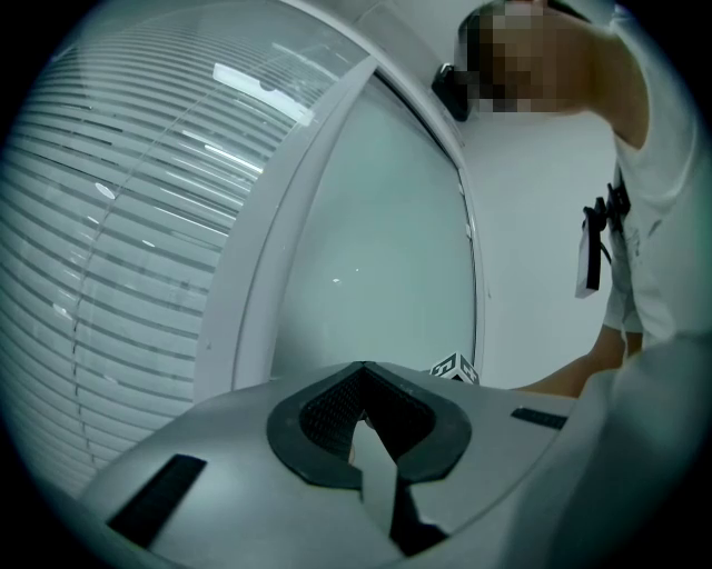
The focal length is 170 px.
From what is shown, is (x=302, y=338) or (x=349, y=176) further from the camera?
(x=349, y=176)

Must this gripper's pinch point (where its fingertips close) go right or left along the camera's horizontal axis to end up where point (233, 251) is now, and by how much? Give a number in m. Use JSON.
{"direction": "left", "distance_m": 0.132}

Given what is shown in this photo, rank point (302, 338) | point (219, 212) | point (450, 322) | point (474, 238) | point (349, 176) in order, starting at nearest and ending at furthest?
point (219, 212) < point (302, 338) < point (349, 176) < point (450, 322) < point (474, 238)

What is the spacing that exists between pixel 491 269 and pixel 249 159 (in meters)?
1.24

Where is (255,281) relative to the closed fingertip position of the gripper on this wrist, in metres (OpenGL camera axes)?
(-0.110, 0.055, -0.044)

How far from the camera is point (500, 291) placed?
32.97 inches

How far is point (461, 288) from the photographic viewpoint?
0.70 metres

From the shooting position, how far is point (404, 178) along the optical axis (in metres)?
0.54

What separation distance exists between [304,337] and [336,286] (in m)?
0.12

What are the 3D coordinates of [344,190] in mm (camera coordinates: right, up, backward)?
(-30, 223, -372)

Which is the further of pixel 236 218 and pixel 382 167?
pixel 382 167

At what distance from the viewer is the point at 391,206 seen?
0.47 m

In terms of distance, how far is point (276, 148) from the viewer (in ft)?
0.58

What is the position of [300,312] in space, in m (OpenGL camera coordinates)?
(-0.099, -0.052, -0.287)

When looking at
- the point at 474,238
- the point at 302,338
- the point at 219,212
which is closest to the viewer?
the point at 219,212

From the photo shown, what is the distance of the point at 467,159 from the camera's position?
121.5 cm

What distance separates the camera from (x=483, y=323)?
0.71 meters

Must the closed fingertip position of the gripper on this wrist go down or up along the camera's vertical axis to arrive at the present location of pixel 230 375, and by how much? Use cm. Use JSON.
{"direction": "down", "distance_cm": 3.6}

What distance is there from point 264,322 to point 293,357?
0.14m

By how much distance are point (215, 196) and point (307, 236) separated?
182 millimetres

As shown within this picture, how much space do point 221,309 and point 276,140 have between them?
8.98 inches

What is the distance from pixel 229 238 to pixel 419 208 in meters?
0.60

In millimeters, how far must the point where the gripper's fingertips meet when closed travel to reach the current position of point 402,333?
352

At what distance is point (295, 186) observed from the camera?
0.617ft

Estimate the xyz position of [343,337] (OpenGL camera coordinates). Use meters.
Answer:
(-0.028, -0.109, -0.330)

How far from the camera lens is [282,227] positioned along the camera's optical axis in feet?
0.58

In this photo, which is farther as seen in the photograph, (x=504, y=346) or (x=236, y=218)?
(x=504, y=346)
